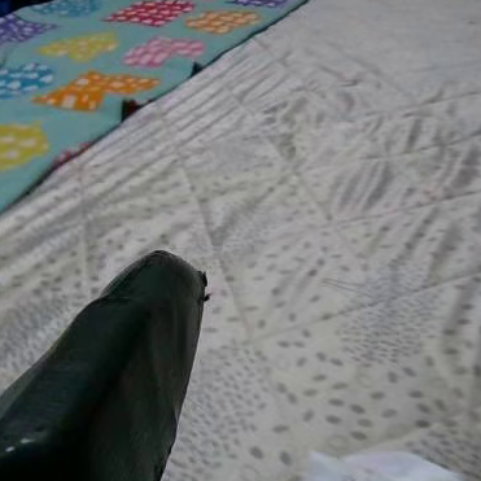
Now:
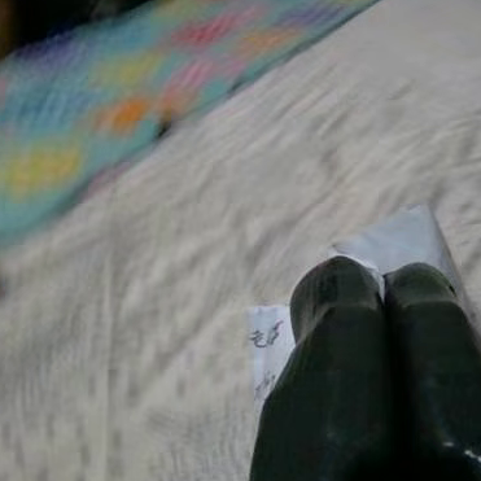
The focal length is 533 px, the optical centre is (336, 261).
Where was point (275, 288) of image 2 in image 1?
[241, 263]
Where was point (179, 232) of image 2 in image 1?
[148, 210]
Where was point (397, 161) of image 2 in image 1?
[350, 147]
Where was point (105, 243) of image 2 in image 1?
[77, 219]
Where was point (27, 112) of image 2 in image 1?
out of view
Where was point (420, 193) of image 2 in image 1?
[371, 177]
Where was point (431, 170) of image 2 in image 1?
[380, 156]
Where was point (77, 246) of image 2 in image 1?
[49, 223]
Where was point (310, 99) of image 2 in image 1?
[268, 83]
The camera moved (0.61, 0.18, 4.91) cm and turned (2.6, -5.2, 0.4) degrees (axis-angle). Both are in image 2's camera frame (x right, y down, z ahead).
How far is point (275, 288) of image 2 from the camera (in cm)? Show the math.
Match in image 1: (241, 263)
Lens distortion: small
Without the rotation = (241, 263) rotated by (-2.6, 5.2, -0.4) degrees = (290, 288)
Parallax in x = 290 − 275 = 15 px
Pixels from centre = 290 − 336 = -46 px
Depth = (focal length × move right − pixels from centre × move ahead) ÷ parallax = (533 × 0.61 − (-46) × 4.91) ÷ 15 = (325.13 − (-225.86)) ÷ 15 = 550.99 ÷ 15 = 36.7 cm
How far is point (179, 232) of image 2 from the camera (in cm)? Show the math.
Match in image 1: (148, 210)
Lens distortion: small
Without the rotation = (148, 210) rotated by (-2.6, 5.2, -0.4) degrees = (201, 236)
Parallax in x = 201 − 179 = 22 px
Pixels from centre = 201 − 336 = -135 px
Depth = (focal length × move right − pixels from centre × move ahead) ÷ parallax = (533 × 0.61 − (-135) × 4.91) ÷ 22 = (325.13 − (-662.85)) ÷ 22 = 987.98 ÷ 22 = 44.9 cm
